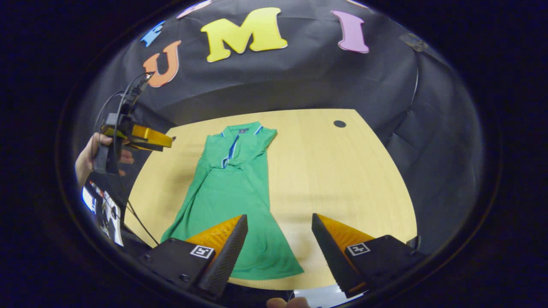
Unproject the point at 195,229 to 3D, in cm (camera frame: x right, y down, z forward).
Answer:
(-19.8, 20.4, 25.4)

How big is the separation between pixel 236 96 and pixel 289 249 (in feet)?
2.176

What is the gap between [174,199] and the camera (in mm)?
327

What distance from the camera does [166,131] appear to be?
0.707m

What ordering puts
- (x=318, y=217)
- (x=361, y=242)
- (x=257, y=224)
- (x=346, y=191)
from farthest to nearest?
(x=346, y=191) > (x=257, y=224) > (x=318, y=217) > (x=361, y=242)

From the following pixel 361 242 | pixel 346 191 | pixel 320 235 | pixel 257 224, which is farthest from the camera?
pixel 346 191

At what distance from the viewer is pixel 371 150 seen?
14.94 inches

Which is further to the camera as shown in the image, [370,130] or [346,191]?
[370,130]

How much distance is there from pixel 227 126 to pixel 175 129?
427 mm

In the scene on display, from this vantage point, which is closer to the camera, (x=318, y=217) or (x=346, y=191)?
(x=318, y=217)

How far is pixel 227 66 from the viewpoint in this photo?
433 millimetres

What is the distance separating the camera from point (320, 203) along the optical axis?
0.289 metres

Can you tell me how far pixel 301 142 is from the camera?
0.451 m

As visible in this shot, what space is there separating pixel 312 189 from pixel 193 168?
1.271ft

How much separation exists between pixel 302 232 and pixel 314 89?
1.977ft

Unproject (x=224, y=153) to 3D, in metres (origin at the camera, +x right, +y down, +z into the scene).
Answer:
(-0.167, -0.016, 0.440)

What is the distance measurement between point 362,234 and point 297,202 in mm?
223

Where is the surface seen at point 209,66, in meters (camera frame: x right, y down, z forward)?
(-0.287, -0.452, 0.425)

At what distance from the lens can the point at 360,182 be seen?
309 millimetres

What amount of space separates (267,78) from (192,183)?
52.7 centimetres

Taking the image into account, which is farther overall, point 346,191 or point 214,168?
point 214,168

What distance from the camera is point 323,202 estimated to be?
0.946ft

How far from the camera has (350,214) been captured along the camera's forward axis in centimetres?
25.3
